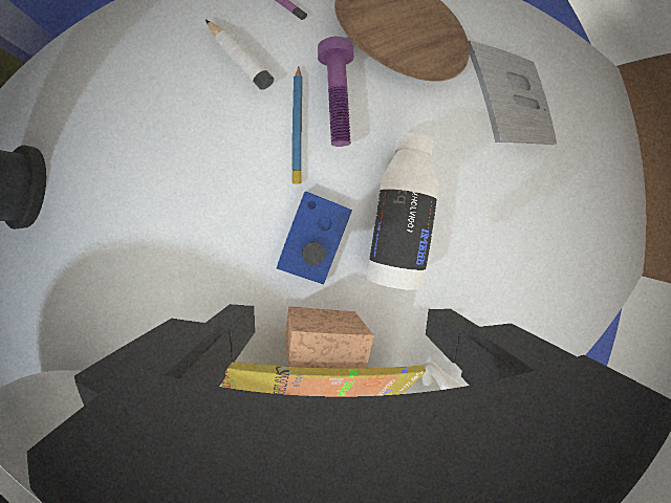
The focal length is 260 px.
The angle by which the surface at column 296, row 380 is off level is 29 degrees.
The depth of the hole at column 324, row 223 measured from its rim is 0.3 centimeters.
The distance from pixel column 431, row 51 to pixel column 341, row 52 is 11.2 centimeters.
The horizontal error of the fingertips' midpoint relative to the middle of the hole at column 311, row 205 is 6.3 centimeters.
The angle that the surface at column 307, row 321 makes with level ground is 90 degrees.
